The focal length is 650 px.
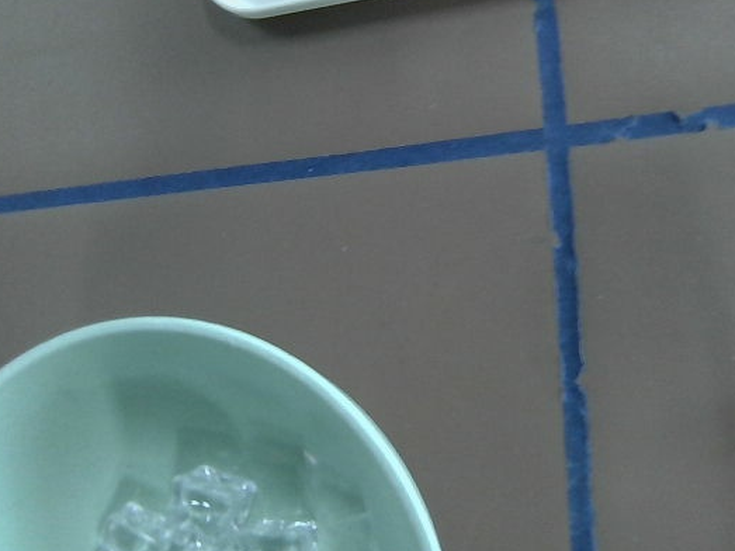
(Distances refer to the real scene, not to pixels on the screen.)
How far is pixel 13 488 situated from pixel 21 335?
19.0cm

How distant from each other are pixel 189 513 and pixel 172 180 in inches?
7.45

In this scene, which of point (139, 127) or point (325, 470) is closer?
point (325, 470)

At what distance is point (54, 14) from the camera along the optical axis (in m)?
0.366

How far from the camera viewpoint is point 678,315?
26.1cm

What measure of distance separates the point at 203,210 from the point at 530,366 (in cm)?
17.7

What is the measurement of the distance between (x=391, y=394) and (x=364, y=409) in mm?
14

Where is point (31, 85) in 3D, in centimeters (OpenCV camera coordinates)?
(-18.9, -10.8, 36.8)

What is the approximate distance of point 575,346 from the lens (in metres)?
0.272

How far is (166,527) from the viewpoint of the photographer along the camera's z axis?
0.647ft

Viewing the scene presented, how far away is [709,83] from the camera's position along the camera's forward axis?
26.1 centimetres

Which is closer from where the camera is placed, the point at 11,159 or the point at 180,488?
the point at 180,488

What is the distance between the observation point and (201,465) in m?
0.199

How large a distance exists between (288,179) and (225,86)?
2.41 inches

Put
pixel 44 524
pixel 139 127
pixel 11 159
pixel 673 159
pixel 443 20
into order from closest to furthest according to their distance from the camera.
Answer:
pixel 44 524 → pixel 673 159 → pixel 443 20 → pixel 139 127 → pixel 11 159

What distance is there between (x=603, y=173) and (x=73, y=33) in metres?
0.293

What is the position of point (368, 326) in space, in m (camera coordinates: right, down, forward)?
(0.001, 0.024, 0.300)

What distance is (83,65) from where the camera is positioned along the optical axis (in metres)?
0.358

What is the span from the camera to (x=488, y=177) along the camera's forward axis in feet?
0.941

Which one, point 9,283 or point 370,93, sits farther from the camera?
point 9,283

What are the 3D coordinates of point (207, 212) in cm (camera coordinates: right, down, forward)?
(-8.1, -3.2, 32.9)

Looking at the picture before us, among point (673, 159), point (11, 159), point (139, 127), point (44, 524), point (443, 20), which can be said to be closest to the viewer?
point (44, 524)

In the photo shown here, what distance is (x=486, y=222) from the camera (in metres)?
0.286
